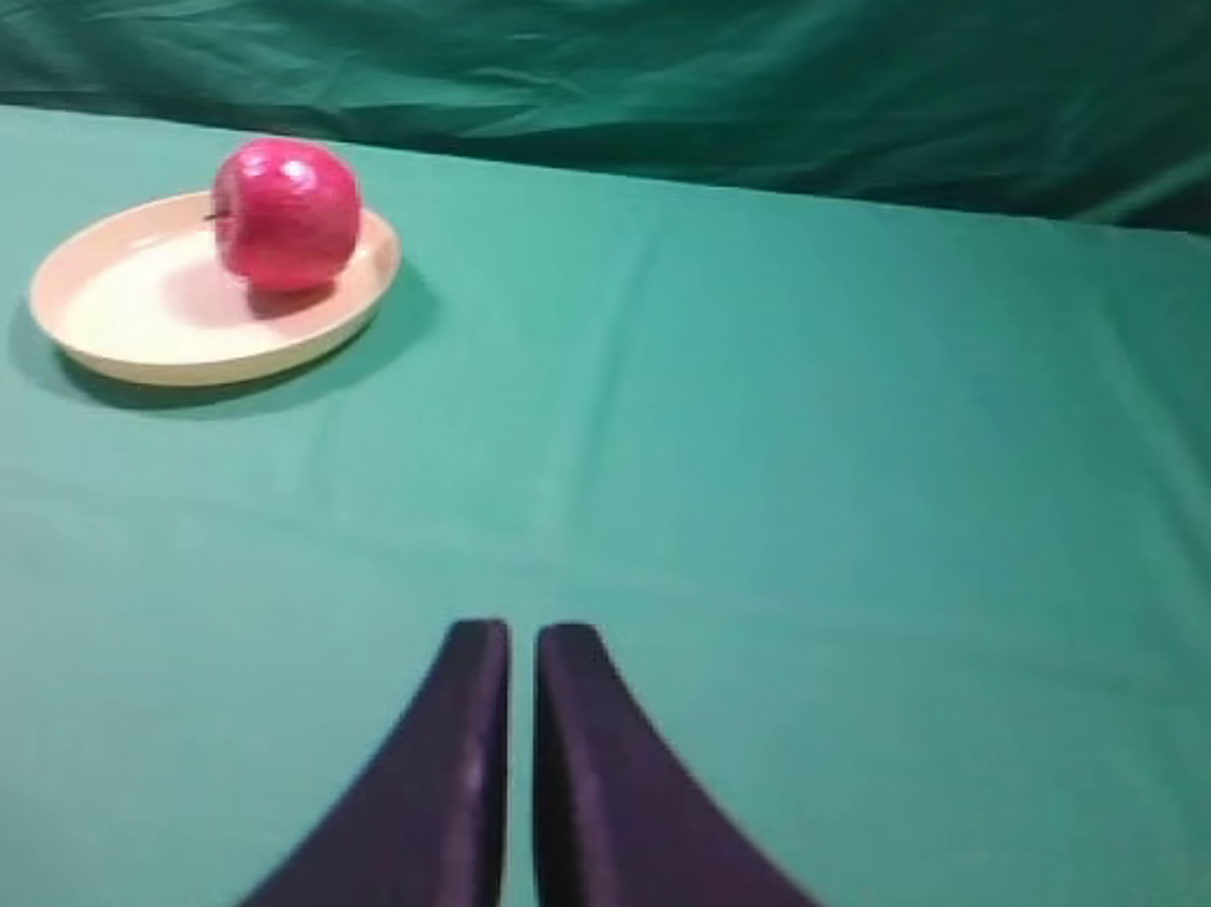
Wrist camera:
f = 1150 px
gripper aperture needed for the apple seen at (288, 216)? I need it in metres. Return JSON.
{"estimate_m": 0.072}
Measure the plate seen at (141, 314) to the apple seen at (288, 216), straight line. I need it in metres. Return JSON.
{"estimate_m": 0.104}
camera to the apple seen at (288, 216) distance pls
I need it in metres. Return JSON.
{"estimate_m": 0.558}
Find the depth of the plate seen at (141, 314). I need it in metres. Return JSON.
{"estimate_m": 0.600}
